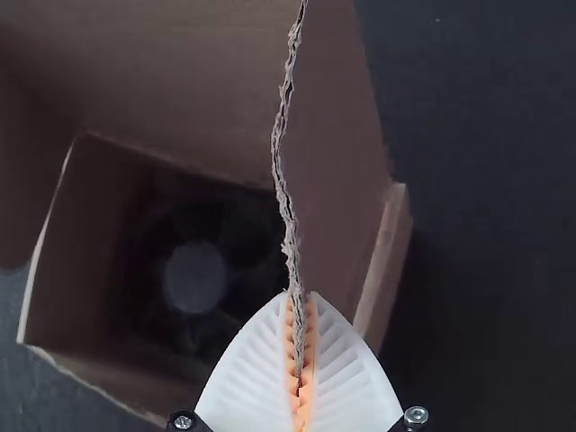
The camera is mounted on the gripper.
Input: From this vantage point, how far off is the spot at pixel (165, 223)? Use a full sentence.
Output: From the look of it, the spot at pixel (165, 223) is 28.0 cm from the camera.
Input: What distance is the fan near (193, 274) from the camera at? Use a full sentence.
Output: The distance from the camera to the fan near (193, 274) is 27.0 cm.
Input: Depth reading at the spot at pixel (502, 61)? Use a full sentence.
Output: From where the picture was taken, the spot at pixel (502, 61) is about 27.7 cm away.
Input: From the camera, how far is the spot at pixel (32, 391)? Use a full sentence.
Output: The distance from the camera to the spot at pixel (32, 391) is 32.4 cm.
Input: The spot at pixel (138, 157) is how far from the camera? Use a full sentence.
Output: Seen from the camera, the spot at pixel (138, 157) lies at a depth of 27.3 cm.
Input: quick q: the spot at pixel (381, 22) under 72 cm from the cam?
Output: yes
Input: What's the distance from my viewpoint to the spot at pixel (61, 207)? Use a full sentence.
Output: From where the picture was taken, the spot at pixel (61, 207) is about 24.1 cm away.
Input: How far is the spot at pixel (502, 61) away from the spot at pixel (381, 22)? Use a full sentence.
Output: A string stretched from the spot at pixel (502, 61) to the spot at pixel (381, 22) would measure 8.7 cm.
